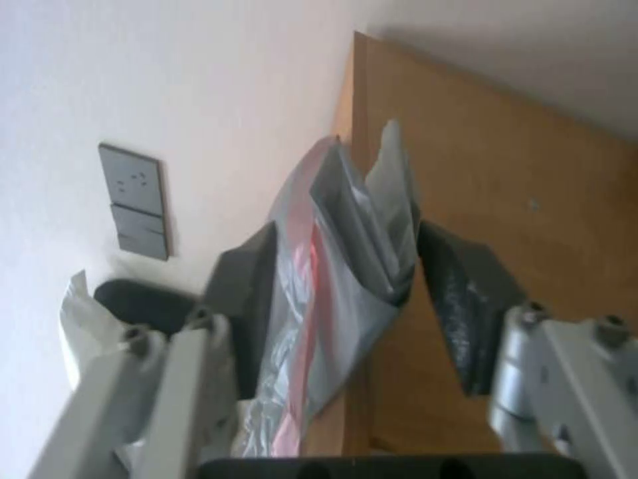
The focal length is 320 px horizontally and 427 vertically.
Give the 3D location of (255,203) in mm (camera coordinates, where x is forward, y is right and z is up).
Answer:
(515, -104, 43)

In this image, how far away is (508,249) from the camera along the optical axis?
229 mm

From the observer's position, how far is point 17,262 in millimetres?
644

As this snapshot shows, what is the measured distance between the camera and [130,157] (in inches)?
19.00

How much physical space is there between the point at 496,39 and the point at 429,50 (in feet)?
0.241

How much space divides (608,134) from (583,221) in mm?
188

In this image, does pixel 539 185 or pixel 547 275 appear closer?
pixel 547 275

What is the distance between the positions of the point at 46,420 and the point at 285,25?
1.202 m

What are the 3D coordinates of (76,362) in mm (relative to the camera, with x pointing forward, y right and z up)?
(583, -447, -169)

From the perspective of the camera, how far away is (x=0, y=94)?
17.65 inches

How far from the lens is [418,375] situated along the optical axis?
0.527 ft

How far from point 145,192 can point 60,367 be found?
61.9 centimetres

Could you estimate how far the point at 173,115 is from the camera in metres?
0.442

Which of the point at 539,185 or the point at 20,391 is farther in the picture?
the point at 20,391

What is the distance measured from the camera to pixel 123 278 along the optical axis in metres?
0.648

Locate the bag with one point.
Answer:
(332, 267)

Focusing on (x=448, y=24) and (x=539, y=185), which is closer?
(x=539, y=185)

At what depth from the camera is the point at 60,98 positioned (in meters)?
0.443
